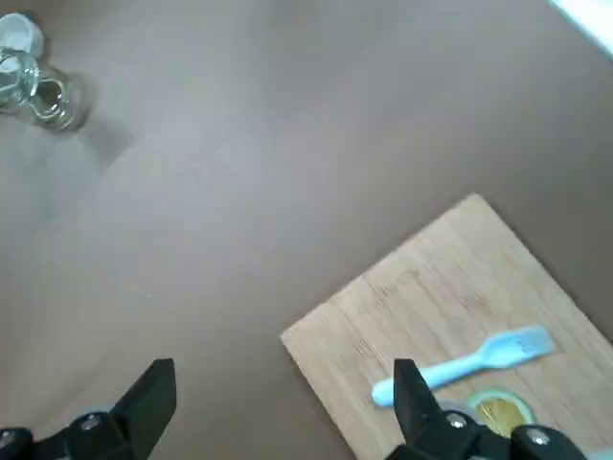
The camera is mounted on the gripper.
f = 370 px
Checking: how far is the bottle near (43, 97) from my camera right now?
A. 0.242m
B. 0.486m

B

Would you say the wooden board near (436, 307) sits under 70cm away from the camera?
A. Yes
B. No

A

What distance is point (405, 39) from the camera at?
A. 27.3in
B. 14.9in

B

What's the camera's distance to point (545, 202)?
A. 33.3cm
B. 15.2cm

A

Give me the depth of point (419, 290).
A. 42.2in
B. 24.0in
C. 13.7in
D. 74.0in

C

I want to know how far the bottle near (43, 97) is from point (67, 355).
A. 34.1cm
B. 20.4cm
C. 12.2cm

A

